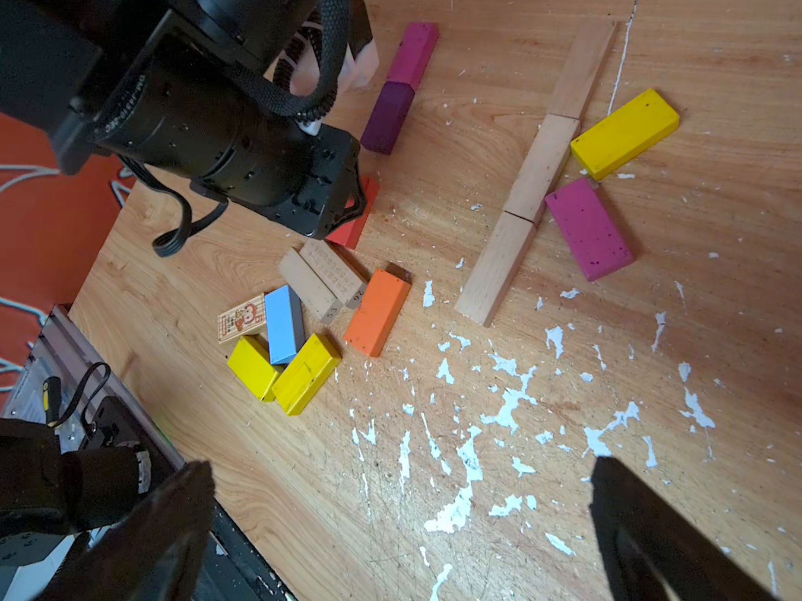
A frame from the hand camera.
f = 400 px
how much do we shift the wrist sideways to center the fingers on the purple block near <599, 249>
That's 12.3 cm to the right.
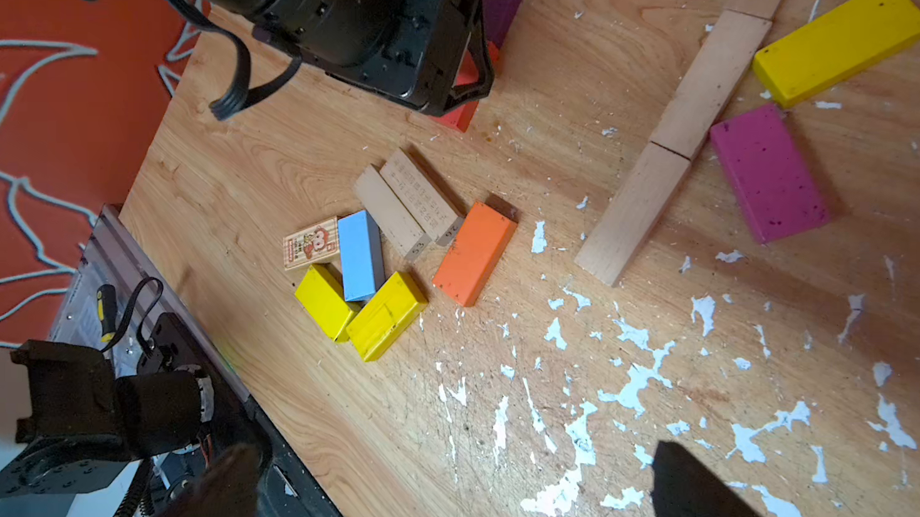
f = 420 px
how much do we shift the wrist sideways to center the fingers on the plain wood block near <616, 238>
That's 8.8 cm to the right.
